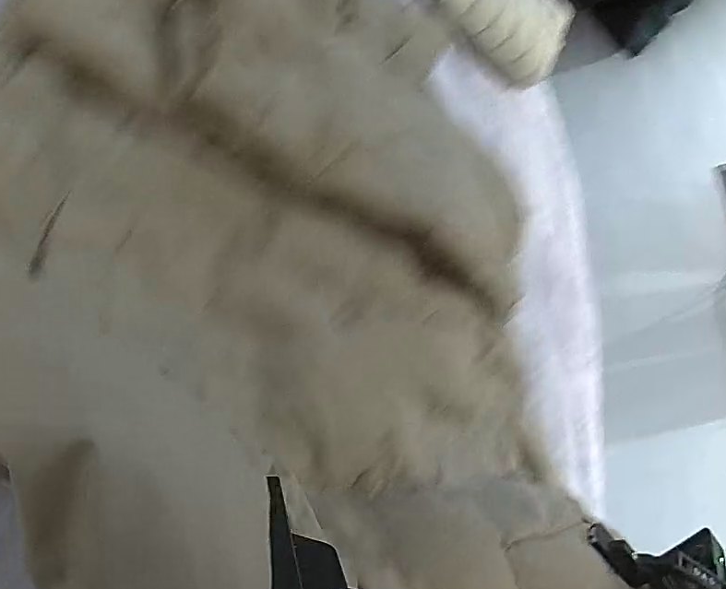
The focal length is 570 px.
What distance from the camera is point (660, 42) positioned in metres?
1.620

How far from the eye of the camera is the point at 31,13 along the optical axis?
206mm

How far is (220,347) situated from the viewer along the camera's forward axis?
0.891 ft

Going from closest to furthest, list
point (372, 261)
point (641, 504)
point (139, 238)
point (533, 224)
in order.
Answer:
1. point (139, 238)
2. point (372, 261)
3. point (533, 224)
4. point (641, 504)

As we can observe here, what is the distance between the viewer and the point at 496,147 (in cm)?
76.2

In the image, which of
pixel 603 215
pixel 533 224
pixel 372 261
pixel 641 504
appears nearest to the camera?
pixel 372 261

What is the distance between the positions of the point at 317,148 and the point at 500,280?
0.222 meters

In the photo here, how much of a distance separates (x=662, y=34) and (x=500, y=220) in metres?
1.646

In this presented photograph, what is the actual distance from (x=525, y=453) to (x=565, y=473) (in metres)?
0.212

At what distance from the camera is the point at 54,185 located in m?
0.213

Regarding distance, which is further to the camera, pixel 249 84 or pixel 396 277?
pixel 396 277

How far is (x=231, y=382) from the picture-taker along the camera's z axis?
269mm

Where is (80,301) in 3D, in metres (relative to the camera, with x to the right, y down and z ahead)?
(-0.113, 0.002, 0.212)

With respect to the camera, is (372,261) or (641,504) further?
(641,504)

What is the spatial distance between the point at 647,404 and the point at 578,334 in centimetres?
87.2

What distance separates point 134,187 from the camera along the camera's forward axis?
24.8 centimetres

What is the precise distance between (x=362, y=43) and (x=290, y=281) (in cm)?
23.7

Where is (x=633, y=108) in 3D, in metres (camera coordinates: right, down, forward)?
(0.913, -0.608, 1.676)

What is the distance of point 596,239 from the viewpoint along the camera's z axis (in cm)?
169.8

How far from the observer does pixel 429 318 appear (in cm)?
42.2

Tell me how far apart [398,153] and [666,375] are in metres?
1.390

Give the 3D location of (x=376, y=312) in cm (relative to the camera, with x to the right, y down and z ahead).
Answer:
(0.9, 1.2, 37.3)
